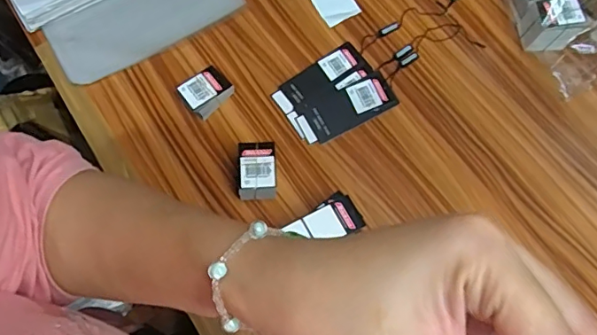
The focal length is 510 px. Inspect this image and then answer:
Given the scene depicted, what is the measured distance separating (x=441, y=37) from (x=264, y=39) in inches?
8.78

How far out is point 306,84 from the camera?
615 mm

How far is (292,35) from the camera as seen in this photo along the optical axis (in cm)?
63.8

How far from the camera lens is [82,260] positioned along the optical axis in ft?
0.90

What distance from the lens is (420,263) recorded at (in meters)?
0.16

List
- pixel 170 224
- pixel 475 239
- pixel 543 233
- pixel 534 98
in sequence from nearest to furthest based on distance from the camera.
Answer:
pixel 475 239 → pixel 170 224 → pixel 543 233 → pixel 534 98

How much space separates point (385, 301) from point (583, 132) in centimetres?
53.4

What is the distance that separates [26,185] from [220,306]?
15.9cm

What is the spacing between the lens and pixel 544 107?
1.985 ft

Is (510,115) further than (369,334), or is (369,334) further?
(510,115)

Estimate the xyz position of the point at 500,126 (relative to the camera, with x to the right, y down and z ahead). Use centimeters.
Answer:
(23.6, -4.8, 60.0)

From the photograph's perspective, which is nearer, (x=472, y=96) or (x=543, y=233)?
(x=543, y=233)

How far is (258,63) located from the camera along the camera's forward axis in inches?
24.49

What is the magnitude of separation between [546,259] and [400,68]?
0.27m

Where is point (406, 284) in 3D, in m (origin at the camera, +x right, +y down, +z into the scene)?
(0.033, 0.036, 0.159)

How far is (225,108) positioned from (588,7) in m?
0.42

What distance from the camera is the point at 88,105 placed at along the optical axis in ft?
1.94

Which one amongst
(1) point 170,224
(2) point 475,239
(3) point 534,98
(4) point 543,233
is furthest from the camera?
(3) point 534,98

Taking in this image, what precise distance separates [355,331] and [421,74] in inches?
19.98

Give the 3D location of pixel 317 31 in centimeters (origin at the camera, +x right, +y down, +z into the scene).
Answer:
(2.4, -17.1, 64.1)

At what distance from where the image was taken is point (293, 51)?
2.064ft

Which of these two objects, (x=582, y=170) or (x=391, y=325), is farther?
(x=582, y=170)

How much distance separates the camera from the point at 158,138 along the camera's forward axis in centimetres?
58.2
